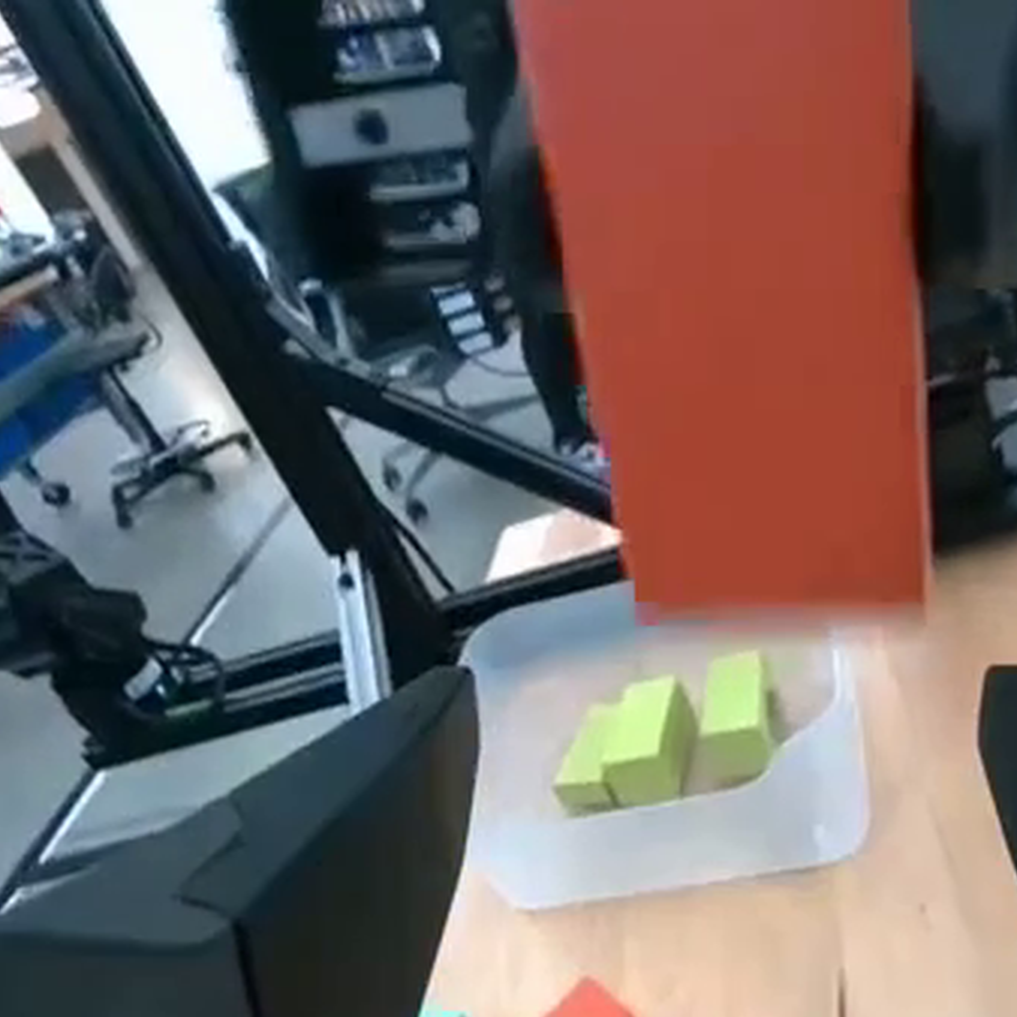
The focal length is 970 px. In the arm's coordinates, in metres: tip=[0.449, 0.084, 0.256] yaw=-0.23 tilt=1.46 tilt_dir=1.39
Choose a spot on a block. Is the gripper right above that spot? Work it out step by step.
Block: at (732, 302)
Where the gripper would land: (748, 694)
Error right in the picture: about 0.013 m
Error up in the picture: about -0.004 m
Picture right, in the arm's axes = (cos(yaw), sin(yaw)) = (cos(-0.23), sin(-0.23)) = (0.974, -0.228)
Picture up, in the arm's axes = (-sin(yaw), cos(yaw)) = (0.228, 0.974)
Move = error right * picture right + error up * picture up = 0.013 * (0.974, -0.228) + (-0.004) * (0.228, 0.974) = (0.012, -0.007) m
Target = tip + move = (0.449, 0.084) + (0.012, -0.007) = (0.461, 0.077) m
Length of the move = sqrt(0.012^2 + (-0.007)^2) = 0.014 m
Lined up (within 0.02 m)? 0.014 < 0.02, so yes
